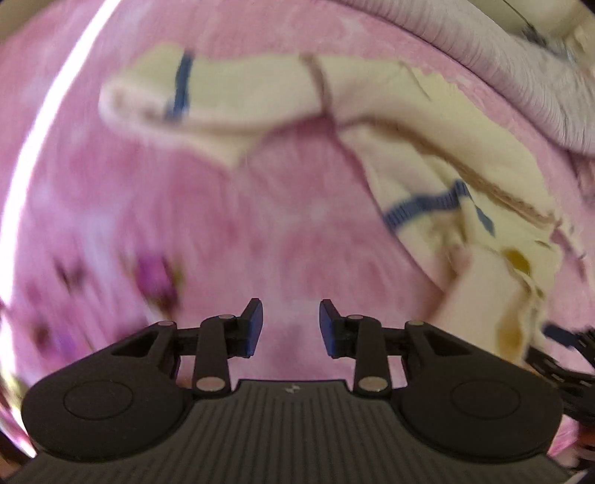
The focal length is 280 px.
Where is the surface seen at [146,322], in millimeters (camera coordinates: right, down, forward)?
(-94, 54, 155)

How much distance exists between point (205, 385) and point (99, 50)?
40.8 cm

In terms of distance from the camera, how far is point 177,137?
21.4 centimetres

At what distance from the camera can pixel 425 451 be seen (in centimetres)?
3.7

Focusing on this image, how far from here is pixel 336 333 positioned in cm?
10.3

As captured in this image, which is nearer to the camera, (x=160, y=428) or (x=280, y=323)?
(x=160, y=428)

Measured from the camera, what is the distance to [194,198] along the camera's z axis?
0.20 m

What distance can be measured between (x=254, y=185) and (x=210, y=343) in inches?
6.24

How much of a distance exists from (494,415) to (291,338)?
15.2 cm

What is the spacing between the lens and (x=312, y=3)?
40.1 centimetres

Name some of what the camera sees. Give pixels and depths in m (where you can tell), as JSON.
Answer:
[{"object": "pink bedspread", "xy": [222, 223], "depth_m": 0.200}, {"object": "cream garment", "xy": [427, 156]}]

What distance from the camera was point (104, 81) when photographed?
0.710 ft

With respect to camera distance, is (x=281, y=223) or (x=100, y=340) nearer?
(x=100, y=340)

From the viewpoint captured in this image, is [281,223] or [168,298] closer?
[168,298]

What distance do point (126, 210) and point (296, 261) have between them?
0.14 meters

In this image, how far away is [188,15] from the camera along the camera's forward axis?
300 millimetres

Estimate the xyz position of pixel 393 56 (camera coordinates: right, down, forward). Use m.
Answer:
(0.184, -0.330, 0.389)

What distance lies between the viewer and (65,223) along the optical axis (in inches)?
6.24
